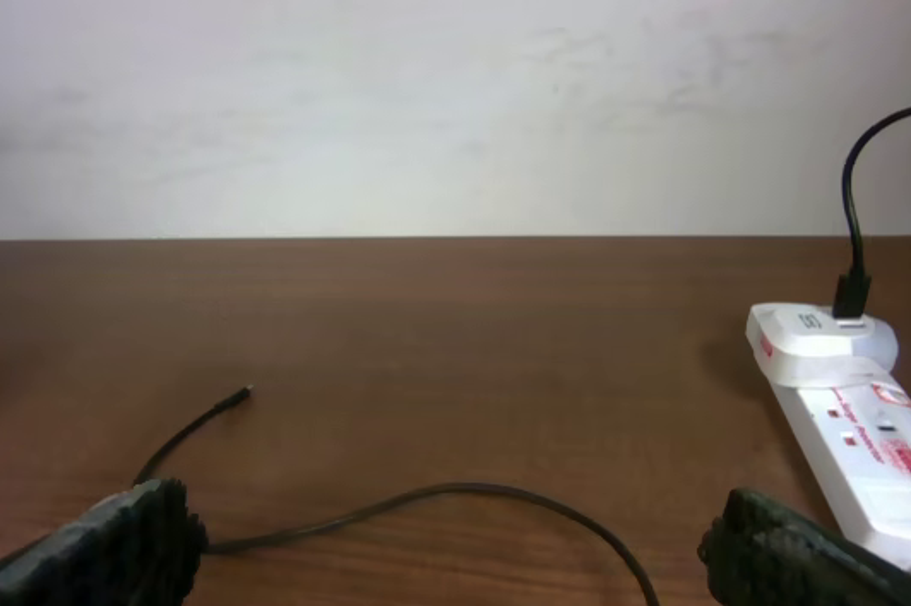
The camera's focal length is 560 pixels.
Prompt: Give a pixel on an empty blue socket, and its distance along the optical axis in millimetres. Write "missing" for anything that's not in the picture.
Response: missing

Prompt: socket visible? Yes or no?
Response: yes

